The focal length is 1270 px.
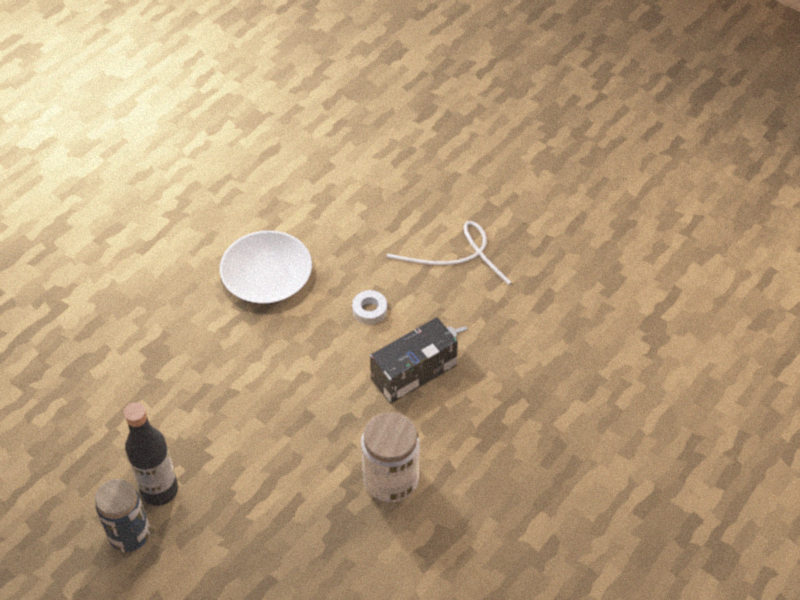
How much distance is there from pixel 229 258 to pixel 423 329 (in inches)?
15.43

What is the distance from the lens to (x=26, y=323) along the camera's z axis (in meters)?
2.186

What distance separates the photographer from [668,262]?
7.429 feet

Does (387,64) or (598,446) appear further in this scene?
(387,64)

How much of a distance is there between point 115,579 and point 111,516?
0.413 feet

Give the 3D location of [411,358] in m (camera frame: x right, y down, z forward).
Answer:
(0.019, 0.094, 2.052)

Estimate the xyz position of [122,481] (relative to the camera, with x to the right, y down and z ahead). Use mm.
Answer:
(-406, 266, 1863)

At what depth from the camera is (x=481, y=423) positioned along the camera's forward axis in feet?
6.778

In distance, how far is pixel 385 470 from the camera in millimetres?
1895

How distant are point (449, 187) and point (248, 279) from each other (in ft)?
1.379

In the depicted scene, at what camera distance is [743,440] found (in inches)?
80.57

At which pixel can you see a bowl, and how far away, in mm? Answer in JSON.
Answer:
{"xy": [265, 266], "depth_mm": 2255}

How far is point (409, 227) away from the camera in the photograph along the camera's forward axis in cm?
231.3

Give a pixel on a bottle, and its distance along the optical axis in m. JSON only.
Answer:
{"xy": [149, 458], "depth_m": 1.865}

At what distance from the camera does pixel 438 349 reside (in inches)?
81.20

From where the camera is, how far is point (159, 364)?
2.135 m

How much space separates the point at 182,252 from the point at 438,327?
50.8 centimetres

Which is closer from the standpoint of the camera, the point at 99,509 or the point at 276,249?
the point at 99,509

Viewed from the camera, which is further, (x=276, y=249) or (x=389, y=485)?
(x=276, y=249)
